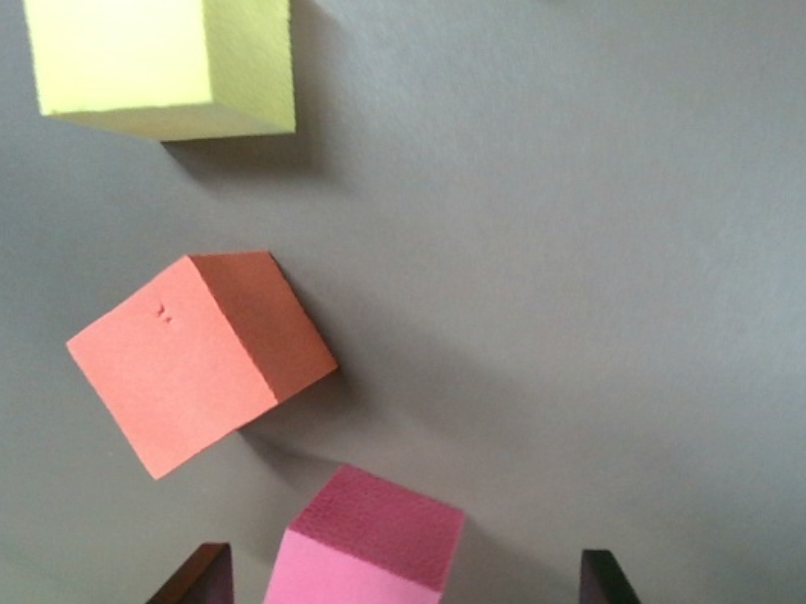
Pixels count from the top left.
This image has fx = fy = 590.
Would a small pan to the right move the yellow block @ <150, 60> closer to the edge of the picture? yes
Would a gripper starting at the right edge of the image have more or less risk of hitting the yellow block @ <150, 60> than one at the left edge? less
